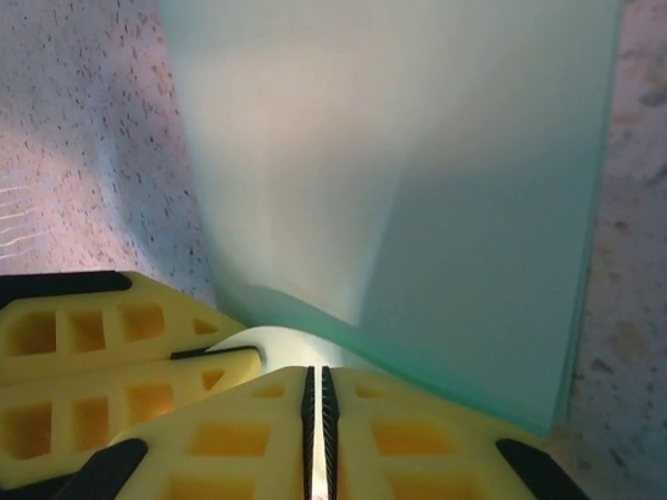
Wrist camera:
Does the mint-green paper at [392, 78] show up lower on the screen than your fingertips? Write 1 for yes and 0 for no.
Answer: 0.
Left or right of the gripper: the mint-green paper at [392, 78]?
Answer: Right.
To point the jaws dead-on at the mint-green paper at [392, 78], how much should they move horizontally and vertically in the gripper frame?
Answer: 1.1 centimeters to the right and 5.8 centimeters up.
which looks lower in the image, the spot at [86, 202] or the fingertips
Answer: The fingertips.
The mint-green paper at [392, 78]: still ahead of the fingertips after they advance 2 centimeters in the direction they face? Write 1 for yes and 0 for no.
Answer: 0
